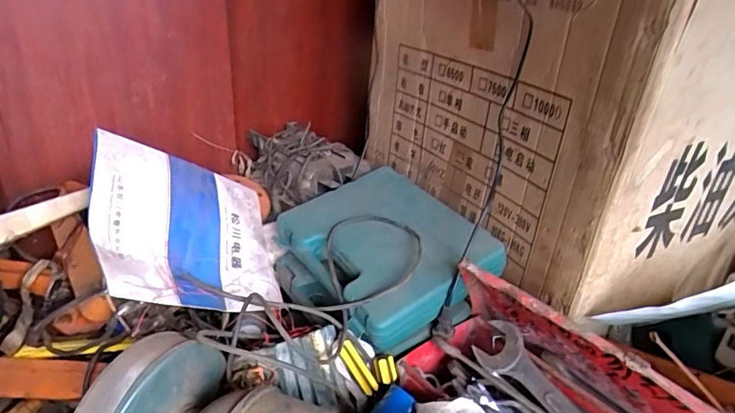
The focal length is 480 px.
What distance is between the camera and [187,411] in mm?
433

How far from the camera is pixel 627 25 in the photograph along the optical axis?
1.484 feet

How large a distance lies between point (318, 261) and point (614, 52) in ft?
1.42

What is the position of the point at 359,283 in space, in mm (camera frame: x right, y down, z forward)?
(-10, 95, 593)

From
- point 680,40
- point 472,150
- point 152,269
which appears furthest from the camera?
point 472,150

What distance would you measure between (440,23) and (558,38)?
0.927ft

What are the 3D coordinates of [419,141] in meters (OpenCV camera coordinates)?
(0.085, -0.106, 0.791)

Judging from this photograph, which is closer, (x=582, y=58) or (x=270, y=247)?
(x=582, y=58)

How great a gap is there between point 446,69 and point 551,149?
0.22 metres

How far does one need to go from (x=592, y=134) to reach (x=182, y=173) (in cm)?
50.2

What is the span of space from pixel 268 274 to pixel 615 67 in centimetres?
52.6

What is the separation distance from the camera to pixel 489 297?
1.971 feet

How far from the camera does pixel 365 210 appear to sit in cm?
70.9

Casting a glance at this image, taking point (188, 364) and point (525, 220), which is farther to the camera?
point (525, 220)

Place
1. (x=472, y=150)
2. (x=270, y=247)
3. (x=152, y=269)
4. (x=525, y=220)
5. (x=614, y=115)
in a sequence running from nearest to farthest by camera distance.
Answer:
(x=614, y=115)
(x=152, y=269)
(x=525, y=220)
(x=472, y=150)
(x=270, y=247)

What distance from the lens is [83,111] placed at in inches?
27.87

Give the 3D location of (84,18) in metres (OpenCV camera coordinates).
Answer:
(-0.391, -0.259, 0.666)

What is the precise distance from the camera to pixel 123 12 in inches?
27.12

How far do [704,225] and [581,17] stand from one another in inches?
14.14

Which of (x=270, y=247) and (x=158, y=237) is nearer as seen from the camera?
(x=158, y=237)

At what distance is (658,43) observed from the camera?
44.2 cm

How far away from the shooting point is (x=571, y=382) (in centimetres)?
55.1

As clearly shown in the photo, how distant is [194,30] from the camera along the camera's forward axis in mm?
743
